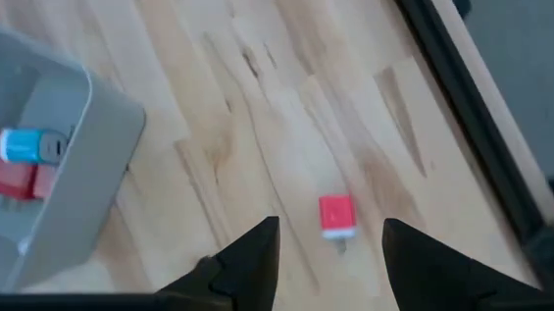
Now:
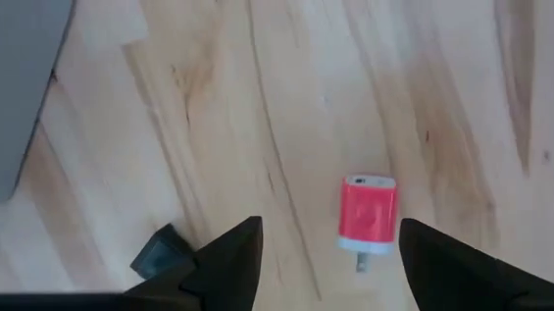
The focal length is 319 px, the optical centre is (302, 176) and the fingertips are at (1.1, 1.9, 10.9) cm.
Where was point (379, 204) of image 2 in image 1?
[343, 204]
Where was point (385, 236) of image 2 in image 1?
[351, 222]
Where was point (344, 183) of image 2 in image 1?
[320, 199]
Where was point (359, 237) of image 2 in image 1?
[335, 227]
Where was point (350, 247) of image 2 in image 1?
[330, 236]
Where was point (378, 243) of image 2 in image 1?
[348, 228]
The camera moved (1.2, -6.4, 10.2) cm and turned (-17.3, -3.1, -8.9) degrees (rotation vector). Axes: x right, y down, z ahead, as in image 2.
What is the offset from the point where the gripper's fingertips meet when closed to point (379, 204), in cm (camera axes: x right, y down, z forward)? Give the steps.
Match in image 1: (343, 204)
Lens distortion: small
With the camera's turn undone = (343, 204) rotated by (17.3, 3.1, 8.9) degrees = (364, 114)
Shift in y = 114 − 204 = -90 px
Pixels from centre = 114 − 176 = -62 px
Depth = (focal length × move down − pixels from centre × move ahead) / shift = (319 × (-6.4) − (-62) × 10.2) / (-90) = (-2041.6 − (-632.4)) / (-90) = -1409.2 / (-90) = 15.7 cm
Right of the camera = (x − centre x) × depth / focal length = (379 − 302) × 15.7 / 319 = 3.8 cm
Down from the camera = (y − centre y) × depth / focal length = (204 − 176) × 15.7 / 319 = 1.4 cm
Offset = (right, down, depth) − fingertips = (3.8, 1.4, 15.7) − (1.1, 1.9, 10.9) = (2.7, -0.5, 4.8) cm
If I closed now, would that point be between the fingertips? no
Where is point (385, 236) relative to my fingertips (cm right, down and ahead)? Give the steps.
Match in image 1: (351, 222)
Lens distortion: small
With the camera's turn undone = (351, 222) rotated by (17.3, 3.1, 8.9) degrees = (369, 134)
Shift in y = 134 − 236 = -102 px
Pixels from centre = 134 − 176 = -42 px
Depth = (focal length × move down − pixels from centre × move ahead) / shift = (319 × (-6.4) − (-42) × 10.2) / (-102) = (-2041.6 − (-428.4)) / (-102) = -1613.2 / (-102) = 15.8 cm
Right of the camera = (x − centre x) × depth / focal length = (385 − 302) × 15.8 / 319 = 4.1 cm
Down from the camera = (y − centre y) × depth / focal length = (236 − 176) × 15.8 / 319 = 3.0 cm
Offset = (right, down, depth) − fingertips = (4.1, 3.0, 15.8) − (1.1, 1.9, 10.9) = (3.0, 1.1, 4.9) cm
If I closed now, would that point be between the fingertips? no
